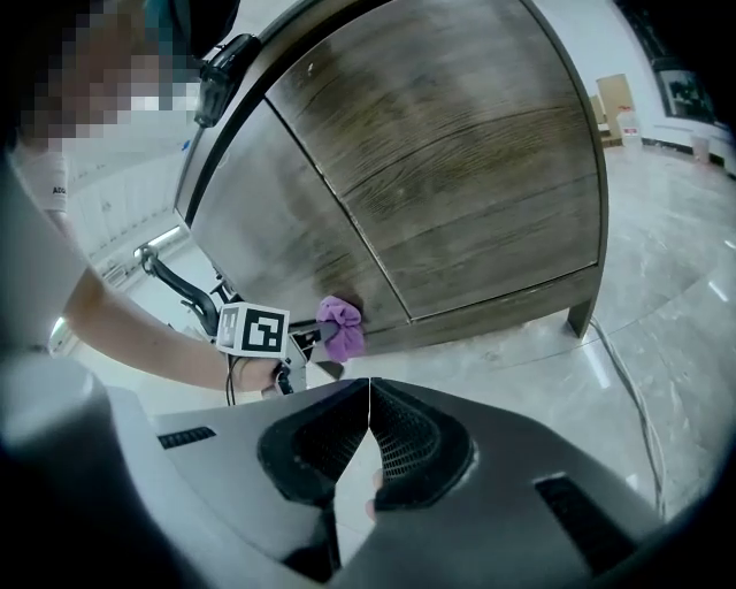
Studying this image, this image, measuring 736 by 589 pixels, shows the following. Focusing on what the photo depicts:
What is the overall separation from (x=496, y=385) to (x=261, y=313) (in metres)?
0.50

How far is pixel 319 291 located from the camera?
0.34 m

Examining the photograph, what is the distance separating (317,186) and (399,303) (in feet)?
0.76

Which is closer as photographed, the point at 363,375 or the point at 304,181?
the point at 304,181

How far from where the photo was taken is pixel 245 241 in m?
0.30

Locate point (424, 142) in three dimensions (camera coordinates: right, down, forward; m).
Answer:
(0.063, -0.174, 0.159)

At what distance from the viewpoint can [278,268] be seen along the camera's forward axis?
12.85 inches

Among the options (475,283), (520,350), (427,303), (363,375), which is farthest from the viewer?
(363,375)

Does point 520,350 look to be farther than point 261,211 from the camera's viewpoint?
Yes

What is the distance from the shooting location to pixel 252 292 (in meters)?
0.40

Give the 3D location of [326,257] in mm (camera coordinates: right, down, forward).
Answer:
(-75, -61, 287)

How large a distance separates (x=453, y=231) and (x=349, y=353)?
0.958 feet

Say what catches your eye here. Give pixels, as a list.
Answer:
- floor (690, 289)

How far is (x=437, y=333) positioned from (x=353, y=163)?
323 millimetres

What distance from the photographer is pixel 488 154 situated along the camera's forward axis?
0.15 metres

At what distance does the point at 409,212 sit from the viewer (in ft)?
0.71

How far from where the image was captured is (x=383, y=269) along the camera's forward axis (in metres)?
0.28

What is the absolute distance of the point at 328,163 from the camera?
196 millimetres
